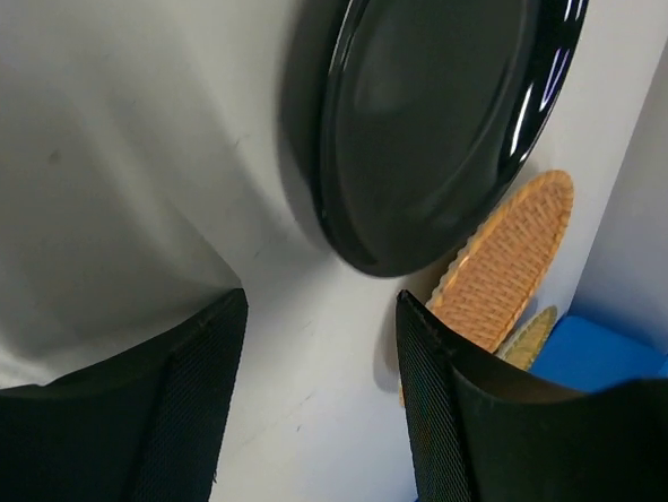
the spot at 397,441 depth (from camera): 14.7 inches
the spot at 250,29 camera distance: 4.2 inches
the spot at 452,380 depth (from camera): 3.0 inches
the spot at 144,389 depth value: 2.9 inches
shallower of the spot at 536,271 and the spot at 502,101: the spot at 502,101
